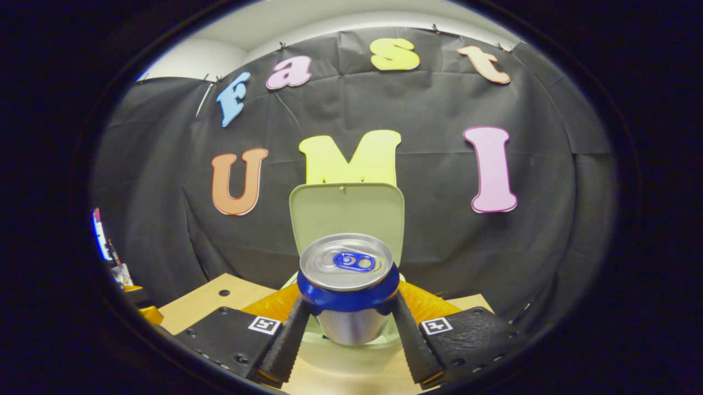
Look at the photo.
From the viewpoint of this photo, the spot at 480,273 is 0.455 metres away.
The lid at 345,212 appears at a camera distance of 0.287 metres.
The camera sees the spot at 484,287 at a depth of 0.451 metres.
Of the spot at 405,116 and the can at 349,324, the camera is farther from the spot at 405,116.
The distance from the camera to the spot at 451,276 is 0.487 metres.
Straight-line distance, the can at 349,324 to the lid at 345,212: 0.217 metres.
